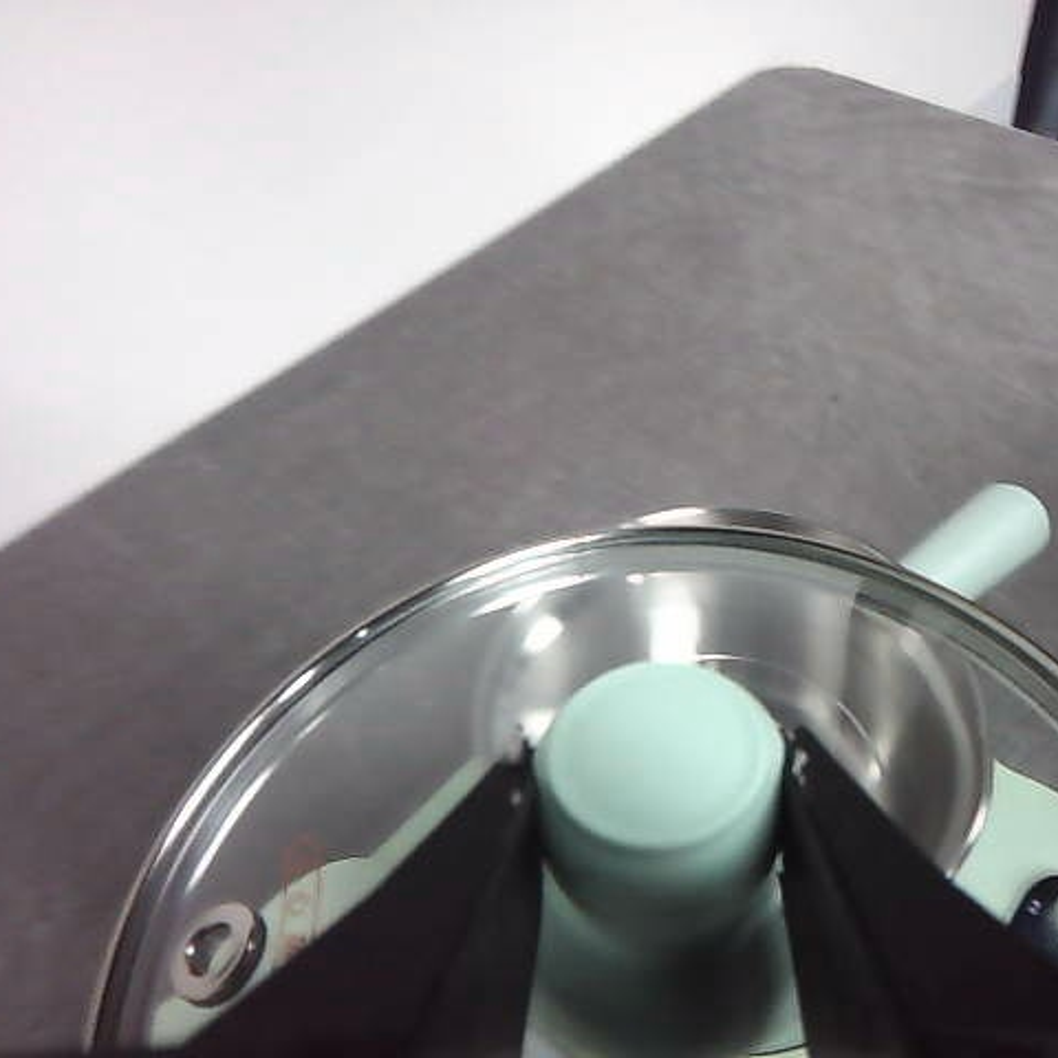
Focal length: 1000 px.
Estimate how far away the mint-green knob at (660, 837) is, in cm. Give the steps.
Real size ≈ 3.2 cm
Opposite edges: (660, 664), (660, 944)
Size in pixels = 944 - 664 = 280 px
Depth = focal length · real size / size in pixels = 1000 · 3.2 / 280 = 11.4 cm
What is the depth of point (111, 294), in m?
0.522
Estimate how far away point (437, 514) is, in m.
0.545
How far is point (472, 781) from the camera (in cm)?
15.6
